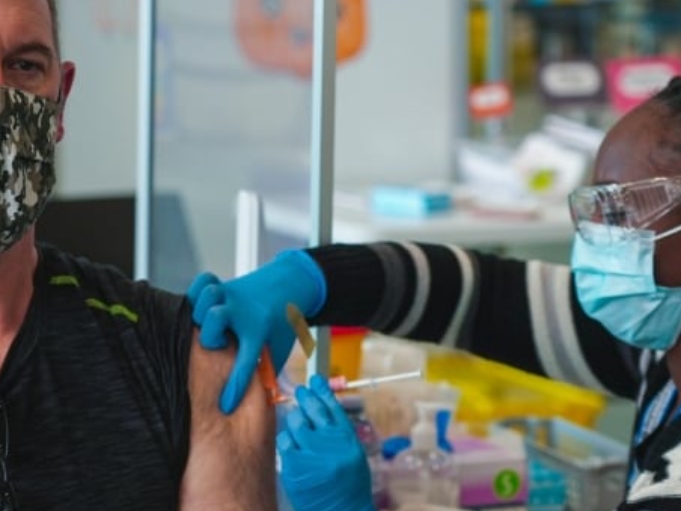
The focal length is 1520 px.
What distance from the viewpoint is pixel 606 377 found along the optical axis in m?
2.16

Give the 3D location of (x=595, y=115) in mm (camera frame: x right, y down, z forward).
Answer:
(784, -430, 4694)

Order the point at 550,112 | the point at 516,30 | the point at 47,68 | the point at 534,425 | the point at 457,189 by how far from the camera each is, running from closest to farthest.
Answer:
1. the point at 47,68
2. the point at 534,425
3. the point at 457,189
4. the point at 550,112
5. the point at 516,30

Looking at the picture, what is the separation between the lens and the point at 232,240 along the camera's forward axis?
2153 mm

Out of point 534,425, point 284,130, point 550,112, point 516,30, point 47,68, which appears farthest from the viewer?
point 516,30

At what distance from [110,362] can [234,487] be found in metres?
0.18

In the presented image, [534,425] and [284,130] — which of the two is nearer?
[284,130]

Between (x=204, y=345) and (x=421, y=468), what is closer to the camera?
(x=204, y=345)

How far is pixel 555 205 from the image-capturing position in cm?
372

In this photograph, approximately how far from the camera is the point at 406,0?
3942 mm

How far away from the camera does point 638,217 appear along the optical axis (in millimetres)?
1819

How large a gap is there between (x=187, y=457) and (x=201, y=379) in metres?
0.10

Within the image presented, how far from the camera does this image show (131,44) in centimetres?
411

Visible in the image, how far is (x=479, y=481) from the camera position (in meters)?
2.34

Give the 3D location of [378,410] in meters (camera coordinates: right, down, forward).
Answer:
(0.06, 0.24, 2.34)

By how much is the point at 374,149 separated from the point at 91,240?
1189 mm

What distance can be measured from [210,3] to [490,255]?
59cm

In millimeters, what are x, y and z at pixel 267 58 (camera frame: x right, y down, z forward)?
(-107, -288, 2216)

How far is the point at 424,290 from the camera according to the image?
2101 mm

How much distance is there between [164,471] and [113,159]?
2.65m

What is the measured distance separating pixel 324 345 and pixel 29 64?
0.64m

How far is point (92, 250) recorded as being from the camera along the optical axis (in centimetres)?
301

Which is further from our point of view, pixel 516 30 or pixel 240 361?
pixel 516 30
